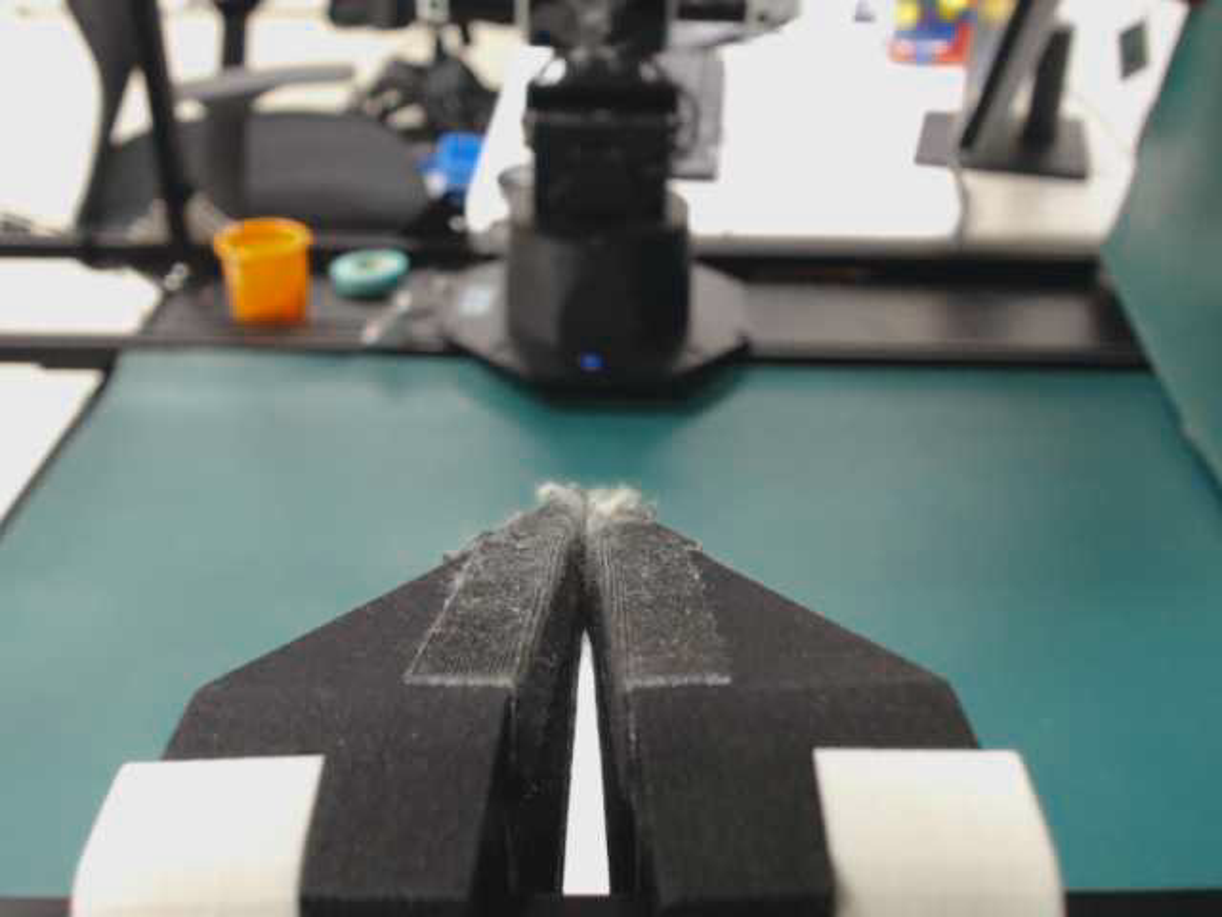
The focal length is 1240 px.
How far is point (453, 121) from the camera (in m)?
1.779
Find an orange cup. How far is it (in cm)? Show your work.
Position in the image: (262, 266)
Endpoints: (222, 272), (310, 272)
Size in the image = 310 - 222 = 88 px
Actual size: about 5.8 cm
Depth = focal length * actual size / size in the image = 1240 * 5.8 / 88 = 81.7 cm
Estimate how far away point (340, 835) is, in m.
0.076
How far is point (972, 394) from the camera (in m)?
0.816
